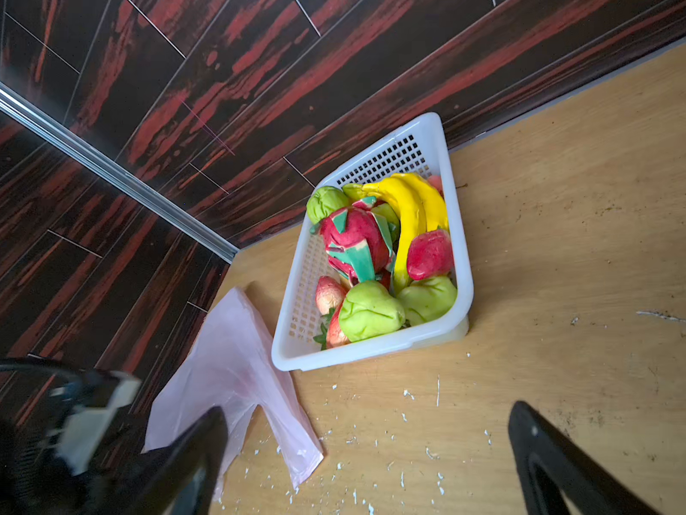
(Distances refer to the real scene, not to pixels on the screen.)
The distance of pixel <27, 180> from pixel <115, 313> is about 33.3 centimetres.
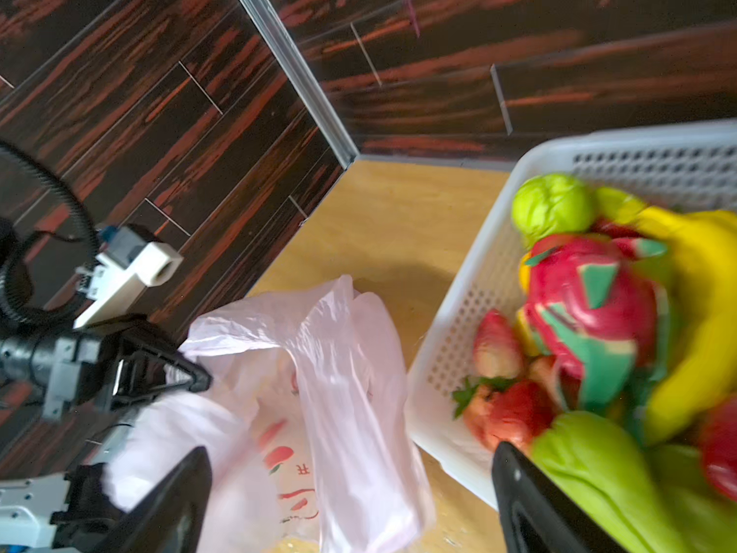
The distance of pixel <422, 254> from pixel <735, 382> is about 35.7 centimetres.
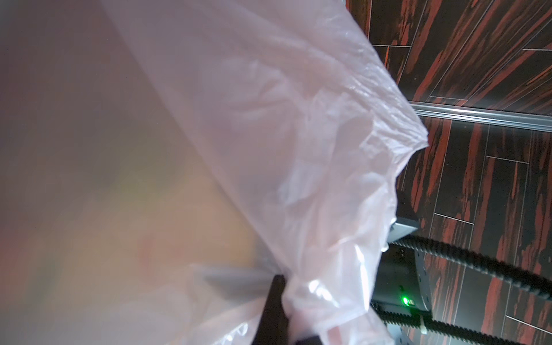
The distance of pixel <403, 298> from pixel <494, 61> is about 64.1 centimetres.
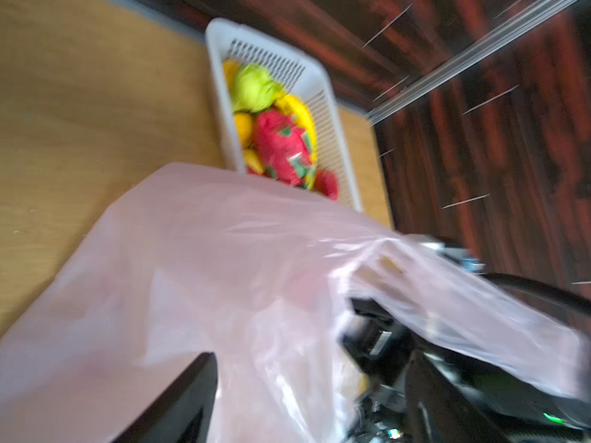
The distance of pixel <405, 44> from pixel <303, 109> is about 34.3 centimetres.
